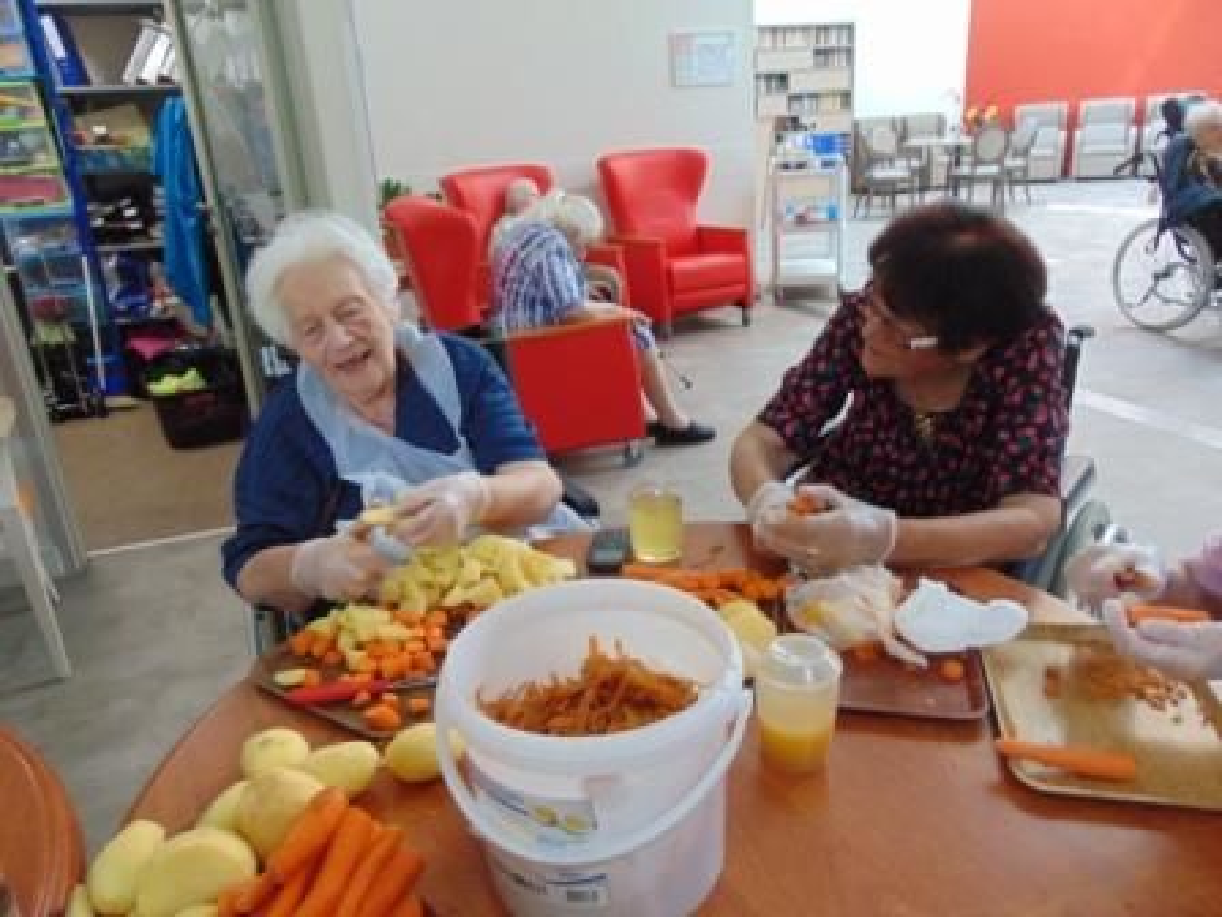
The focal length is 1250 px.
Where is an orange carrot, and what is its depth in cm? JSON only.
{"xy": [1073, 760], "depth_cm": 111.3}
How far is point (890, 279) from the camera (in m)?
1.61
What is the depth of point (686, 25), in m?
5.58
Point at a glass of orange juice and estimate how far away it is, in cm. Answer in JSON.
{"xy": [797, 702], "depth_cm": 113.2}
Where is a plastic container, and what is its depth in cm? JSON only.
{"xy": [205, 402], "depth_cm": 405.6}
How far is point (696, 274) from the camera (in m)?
5.29
